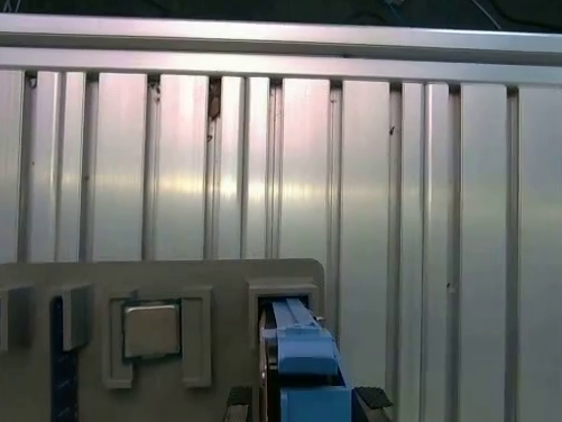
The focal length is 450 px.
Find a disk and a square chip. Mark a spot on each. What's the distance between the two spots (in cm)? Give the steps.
Disk: at (311, 412), depth ≈ 12.6 cm
Square chip: at (151, 331), depth ≈ 26.7 cm
Gap across the image ≈ 8.5 cm
Depth gap = 26.7 - 12.6 = 14.1 cm
Total distance = √(gap across the image² + depth gap²) = √(8.5² + 14.1²) = 16.5 cm
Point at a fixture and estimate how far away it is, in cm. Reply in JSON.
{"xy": [29, 285], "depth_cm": 27.3}
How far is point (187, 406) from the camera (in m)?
0.274
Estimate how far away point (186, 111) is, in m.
0.289
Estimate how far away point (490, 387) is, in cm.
28.9
